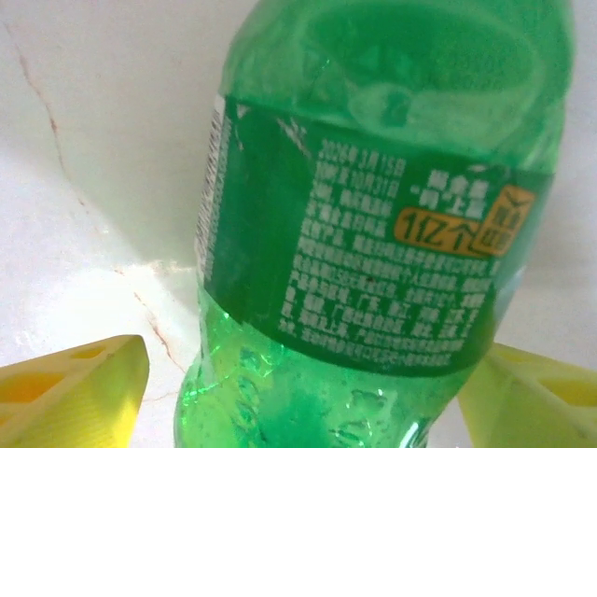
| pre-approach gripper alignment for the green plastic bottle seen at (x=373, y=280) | Right: 1.2 cm, up: 3.6 cm |
